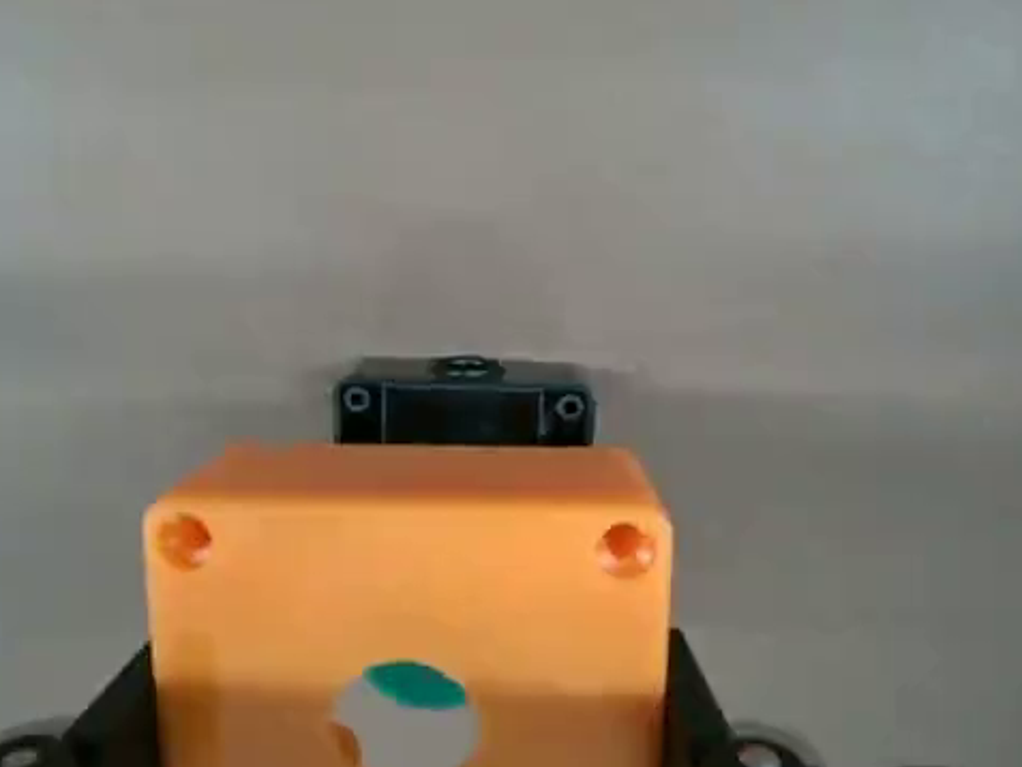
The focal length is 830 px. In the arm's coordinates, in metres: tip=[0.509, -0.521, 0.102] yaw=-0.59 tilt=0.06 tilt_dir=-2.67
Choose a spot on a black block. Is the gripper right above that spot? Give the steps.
Black block: at (463, 403)
Where the gripper would land: (424, 647)
Offset right in the picture ~ 0.004 m
Offset up in the picture ~ 0.032 m
Picture right, in the arm's axes = (cos(yaw), sin(yaw)) = (cos(-0.59), sin(-0.59)) = (0.831, -0.556)
Picture up, in the arm's axes = (-sin(yaw), cos(yaw)) = (0.556, 0.831)
Move = offset right * picture right + offset up * picture up = 0.004 * (0.831, -0.556) + 0.032 * (0.556, 0.831) = (0.021, 0.024) m
Goal = tip + move = (0.509, -0.521) + (0.021, 0.024) = (0.530, -0.497) m
Length of the move = sqrt(0.021**2 + 0.024**2) = 0.032 m
Lined up (within 0.02 m)? 0.032 >= 0.02, so no
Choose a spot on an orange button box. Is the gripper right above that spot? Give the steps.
Orange button box: at (406, 658)
Where the gripper would land: (424, 647)
Offset right in the picture ~ 0.000 m
Offset up in the picture ~ 0.016 m
Picture right, in the arm's axes = (cos(yaw), sin(yaw)) = (cos(-0.59), sin(-0.59)) = (0.831, -0.556)
Picture up, in the arm's axes = (-sin(yaw), cos(yaw)) = (0.556, 0.831)
Move = offset right * picture right + offset up * picture up = 0.000 * (0.831, -0.556) + 0.016 * (0.556, 0.831) = (0.009, 0.013) m
Goal = tip + move = (0.509, -0.521) + (0.009, 0.013) = (0.518, -0.508) m
Length of the move = sqrt(0.009**2 + 0.013**2) = 0.016 m
Lined up (within 0.02 m)? 0.016 < 0.02, so yes
